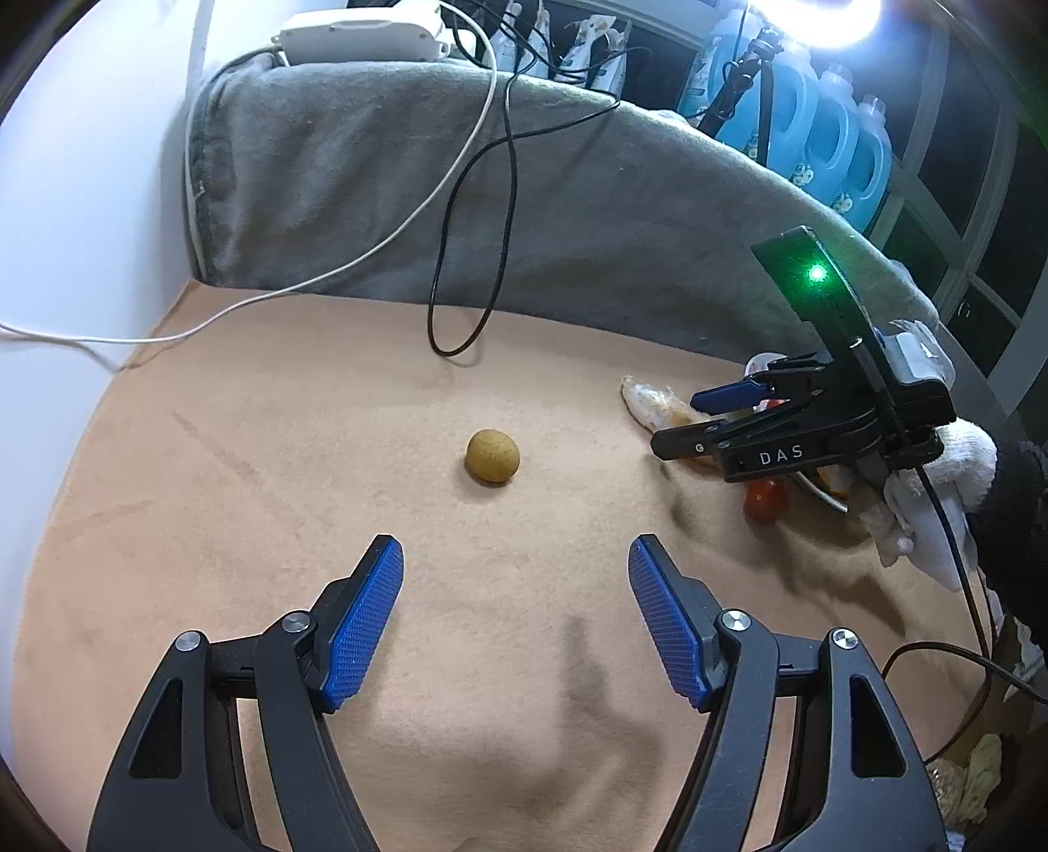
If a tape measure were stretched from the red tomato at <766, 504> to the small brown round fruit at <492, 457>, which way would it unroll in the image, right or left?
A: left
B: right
A

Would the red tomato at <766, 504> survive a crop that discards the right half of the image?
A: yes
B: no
B

